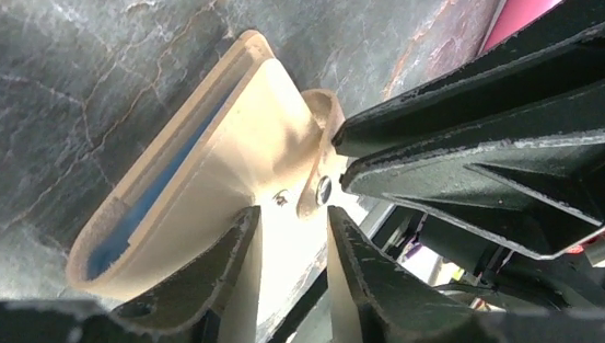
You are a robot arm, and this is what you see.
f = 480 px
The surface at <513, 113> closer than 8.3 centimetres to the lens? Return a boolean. False
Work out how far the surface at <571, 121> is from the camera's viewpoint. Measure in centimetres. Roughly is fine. Estimated at 12 centimetres.
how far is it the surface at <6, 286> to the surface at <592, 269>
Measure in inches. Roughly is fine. I get 13 inches.
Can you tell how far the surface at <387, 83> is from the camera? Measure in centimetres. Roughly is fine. It's roughly 23 centimetres from the lens.
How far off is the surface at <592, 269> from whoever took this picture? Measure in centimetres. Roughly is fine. The depth is 30 centimetres.
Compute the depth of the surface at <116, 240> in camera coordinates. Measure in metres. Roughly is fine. That's 0.12 metres.
